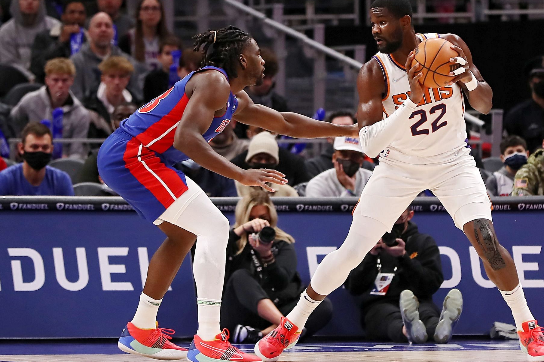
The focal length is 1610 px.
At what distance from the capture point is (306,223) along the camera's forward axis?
509 inches

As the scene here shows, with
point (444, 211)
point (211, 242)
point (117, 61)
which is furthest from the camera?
point (117, 61)

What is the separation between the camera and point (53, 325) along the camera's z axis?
1229 centimetres

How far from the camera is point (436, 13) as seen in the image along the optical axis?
24.5 m

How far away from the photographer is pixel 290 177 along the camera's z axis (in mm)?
15781

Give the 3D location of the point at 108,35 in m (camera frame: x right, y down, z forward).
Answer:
(-1.98, -1.77, 19.48)

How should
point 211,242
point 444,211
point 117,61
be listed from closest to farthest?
point 211,242, point 444,211, point 117,61

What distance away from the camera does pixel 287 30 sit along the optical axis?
68.5 feet

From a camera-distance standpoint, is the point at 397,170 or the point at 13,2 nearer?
the point at 397,170

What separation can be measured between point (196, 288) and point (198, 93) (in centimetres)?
365

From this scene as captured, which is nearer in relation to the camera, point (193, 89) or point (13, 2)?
point (193, 89)

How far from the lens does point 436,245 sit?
504 inches

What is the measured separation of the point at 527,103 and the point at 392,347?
7.97 meters

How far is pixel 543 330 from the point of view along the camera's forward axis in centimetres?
1010

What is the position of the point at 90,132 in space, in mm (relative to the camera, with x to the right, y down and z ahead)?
(-2001, -540, 17768)

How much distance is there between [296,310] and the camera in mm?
10157

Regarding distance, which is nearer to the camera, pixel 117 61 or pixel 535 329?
pixel 535 329

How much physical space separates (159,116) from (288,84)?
39.4 ft

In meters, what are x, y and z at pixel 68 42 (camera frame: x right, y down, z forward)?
(-2.61, -1.78, 20.60)

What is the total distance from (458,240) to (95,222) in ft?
9.56

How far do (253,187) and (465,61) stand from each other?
4.19 m

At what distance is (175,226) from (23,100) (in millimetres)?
8809

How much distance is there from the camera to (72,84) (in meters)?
19.7
